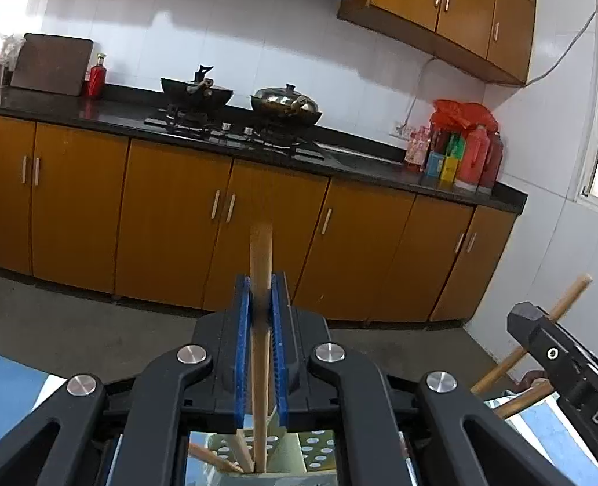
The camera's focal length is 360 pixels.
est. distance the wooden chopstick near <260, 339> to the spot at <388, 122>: 2.0 meters
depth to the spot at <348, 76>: 1.7 meters
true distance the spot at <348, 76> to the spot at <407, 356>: 1.5 meters
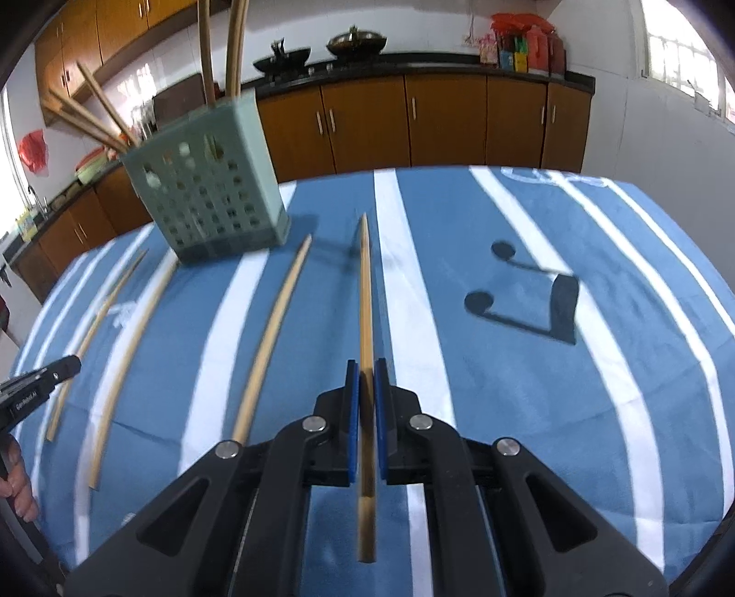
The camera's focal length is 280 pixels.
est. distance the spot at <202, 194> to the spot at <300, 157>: 1.2 meters
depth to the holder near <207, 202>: 0.2 meters
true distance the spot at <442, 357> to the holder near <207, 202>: 0.2 meters
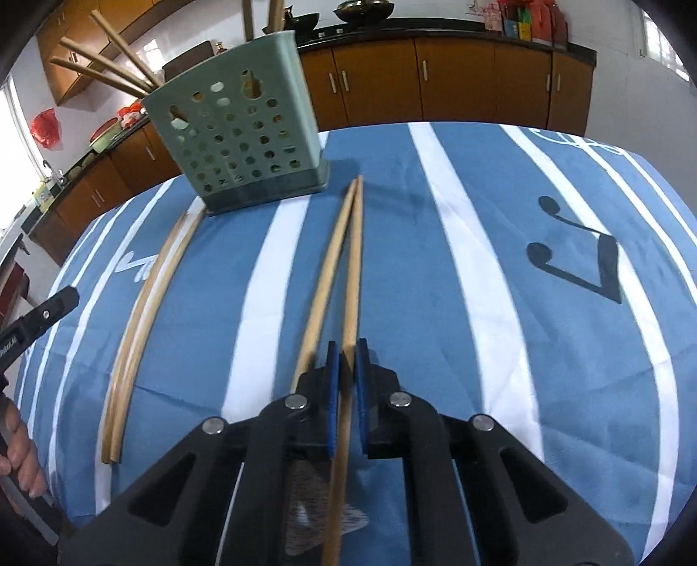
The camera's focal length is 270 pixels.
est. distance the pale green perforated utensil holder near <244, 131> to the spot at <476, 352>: 0.2 meters
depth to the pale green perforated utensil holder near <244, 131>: 0.2 meters
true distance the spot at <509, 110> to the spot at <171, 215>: 1.6 meters
